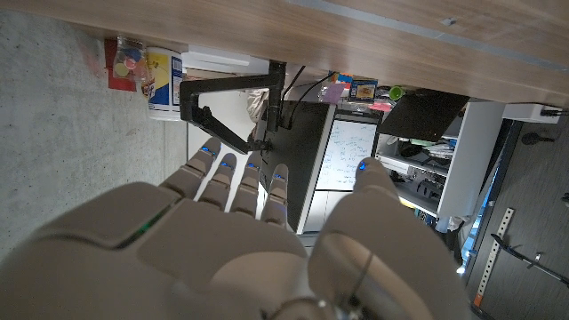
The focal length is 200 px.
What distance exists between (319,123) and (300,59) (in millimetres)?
175

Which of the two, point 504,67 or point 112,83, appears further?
point 112,83

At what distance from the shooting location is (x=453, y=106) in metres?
0.701

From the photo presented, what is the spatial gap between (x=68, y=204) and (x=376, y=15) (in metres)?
0.794

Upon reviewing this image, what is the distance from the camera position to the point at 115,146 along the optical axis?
742 millimetres

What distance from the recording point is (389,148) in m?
2.383

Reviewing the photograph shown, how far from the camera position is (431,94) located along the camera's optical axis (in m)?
0.802

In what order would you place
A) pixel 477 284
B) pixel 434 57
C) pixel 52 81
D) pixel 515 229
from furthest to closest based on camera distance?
pixel 477 284, pixel 515 229, pixel 52 81, pixel 434 57

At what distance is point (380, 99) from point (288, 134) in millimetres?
636

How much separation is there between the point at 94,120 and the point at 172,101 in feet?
0.769

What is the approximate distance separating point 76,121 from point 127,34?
26.5 cm

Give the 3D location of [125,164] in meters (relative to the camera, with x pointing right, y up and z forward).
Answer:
(-0.654, 0.000, 0.833)

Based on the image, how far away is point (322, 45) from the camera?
340mm

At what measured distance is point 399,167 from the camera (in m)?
2.126

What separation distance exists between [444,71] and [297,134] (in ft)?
1.236

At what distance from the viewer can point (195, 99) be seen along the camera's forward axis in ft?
1.741

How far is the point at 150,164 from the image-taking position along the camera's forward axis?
3.668 feet

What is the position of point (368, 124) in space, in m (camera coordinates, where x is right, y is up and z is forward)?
(1.019, 0.437, 2.283)

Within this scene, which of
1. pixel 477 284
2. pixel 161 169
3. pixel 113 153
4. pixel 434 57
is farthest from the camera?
pixel 477 284

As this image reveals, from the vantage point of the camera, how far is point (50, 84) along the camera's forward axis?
0.457m

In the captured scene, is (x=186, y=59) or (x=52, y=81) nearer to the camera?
(x=52, y=81)

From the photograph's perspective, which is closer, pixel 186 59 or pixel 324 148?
pixel 324 148

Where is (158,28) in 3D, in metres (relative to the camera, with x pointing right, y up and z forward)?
(-0.215, 0.223, 0.347)
